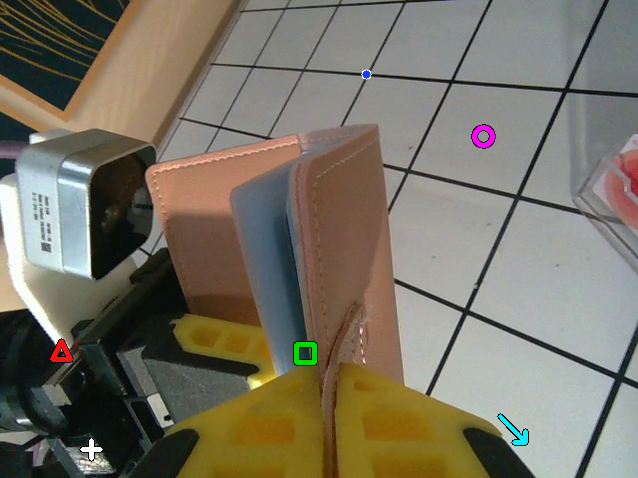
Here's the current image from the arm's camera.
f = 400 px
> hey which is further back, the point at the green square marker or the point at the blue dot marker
the point at the blue dot marker
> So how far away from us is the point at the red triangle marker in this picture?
roughly 14.1 cm
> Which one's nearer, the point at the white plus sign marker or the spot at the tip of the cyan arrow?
the point at the white plus sign marker
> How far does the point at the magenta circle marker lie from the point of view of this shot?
roughly 34.2 cm
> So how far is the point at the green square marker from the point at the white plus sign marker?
roughly 9.6 cm
